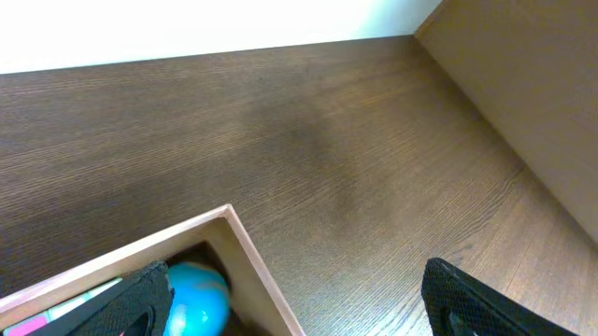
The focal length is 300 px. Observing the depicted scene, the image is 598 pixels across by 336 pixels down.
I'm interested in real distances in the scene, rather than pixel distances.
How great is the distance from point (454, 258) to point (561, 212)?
16.15 inches

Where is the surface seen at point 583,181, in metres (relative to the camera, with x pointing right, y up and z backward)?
(0.592, -0.026, -0.627)

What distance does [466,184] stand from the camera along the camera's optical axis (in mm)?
531

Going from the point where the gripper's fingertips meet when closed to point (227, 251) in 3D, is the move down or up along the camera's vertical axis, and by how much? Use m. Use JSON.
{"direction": "down", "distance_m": 0.027}

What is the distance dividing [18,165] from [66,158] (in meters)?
0.03

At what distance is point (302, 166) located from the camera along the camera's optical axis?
1.253ft

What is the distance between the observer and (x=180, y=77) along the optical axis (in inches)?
14.49

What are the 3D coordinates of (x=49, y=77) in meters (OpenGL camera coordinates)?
(-0.247, 0.089, -0.294)

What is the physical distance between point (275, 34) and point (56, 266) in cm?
38.7

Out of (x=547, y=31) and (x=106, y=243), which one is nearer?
(x=106, y=243)

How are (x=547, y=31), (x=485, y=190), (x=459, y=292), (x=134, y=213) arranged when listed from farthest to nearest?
(x=547, y=31) → (x=485, y=190) → (x=134, y=213) → (x=459, y=292)

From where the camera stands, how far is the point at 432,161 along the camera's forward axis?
1.706ft

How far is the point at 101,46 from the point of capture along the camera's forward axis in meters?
0.31

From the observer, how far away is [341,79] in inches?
20.54

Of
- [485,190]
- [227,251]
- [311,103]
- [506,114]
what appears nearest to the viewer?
[227,251]

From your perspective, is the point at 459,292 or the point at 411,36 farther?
the point at 411,36

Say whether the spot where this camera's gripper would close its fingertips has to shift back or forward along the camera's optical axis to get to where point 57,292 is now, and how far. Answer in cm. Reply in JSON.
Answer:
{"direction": "forward", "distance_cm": 5.8}

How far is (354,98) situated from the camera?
0.51 m

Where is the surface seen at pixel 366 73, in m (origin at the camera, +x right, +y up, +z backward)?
(0.125, 0.180, -0.570)

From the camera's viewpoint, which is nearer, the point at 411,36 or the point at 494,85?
the point at 494,85

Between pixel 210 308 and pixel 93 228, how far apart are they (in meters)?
0.13

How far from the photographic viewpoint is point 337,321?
0.30 meters

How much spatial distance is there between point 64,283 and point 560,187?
0.85m

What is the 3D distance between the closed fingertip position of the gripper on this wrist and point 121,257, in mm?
119

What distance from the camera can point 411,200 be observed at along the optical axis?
0.44 m

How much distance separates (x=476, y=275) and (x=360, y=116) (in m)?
0.29

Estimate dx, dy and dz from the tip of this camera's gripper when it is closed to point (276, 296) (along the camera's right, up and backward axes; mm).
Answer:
(-14, -47, -95)
